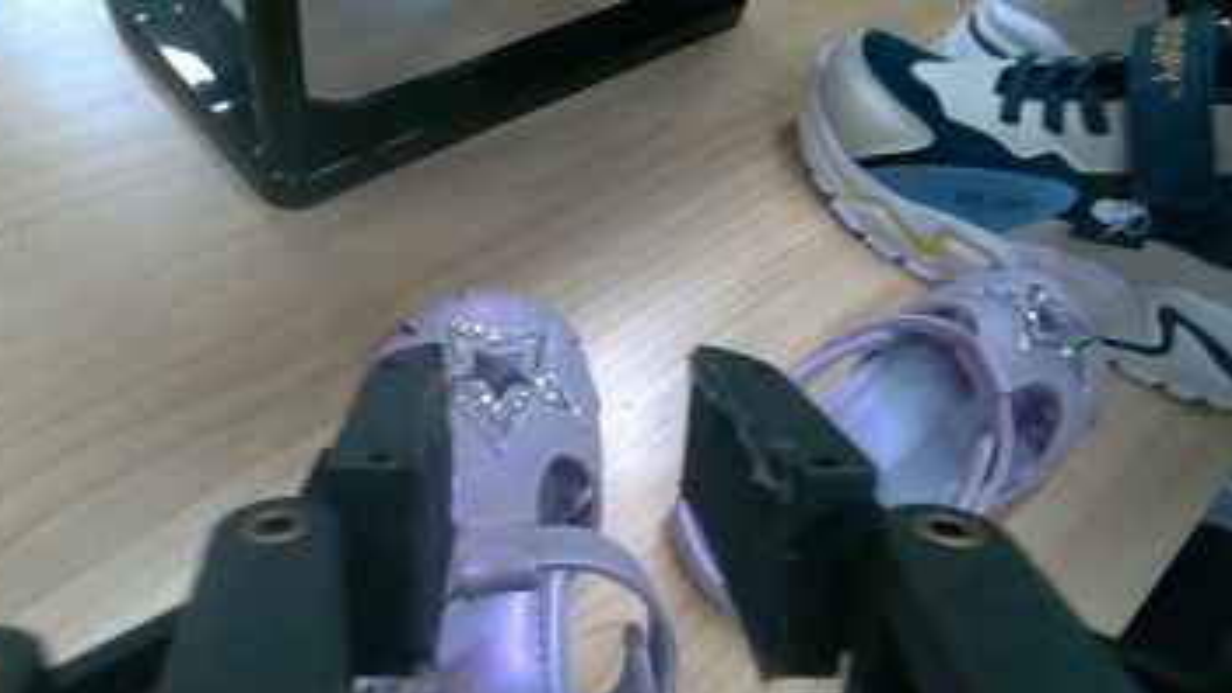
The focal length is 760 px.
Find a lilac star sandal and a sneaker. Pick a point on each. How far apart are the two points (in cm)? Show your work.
Lilac star sandal: at (967, 397), depth ~ 23.0 cm
Sneaker: at (1069, 166), depth ~ 26.8 cm
Offset in the image plane ~ 10.2 cm
Depth offset = 26.8 - 23.0 = 3.8 cm
Distance = sqrt(offset in the image plane**2 + depth offset**2) = sqrt(10.2**2 + 3.8**2) = 10.9 cm
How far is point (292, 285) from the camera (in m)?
0.251
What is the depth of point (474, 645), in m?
0.187
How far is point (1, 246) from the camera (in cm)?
23.9
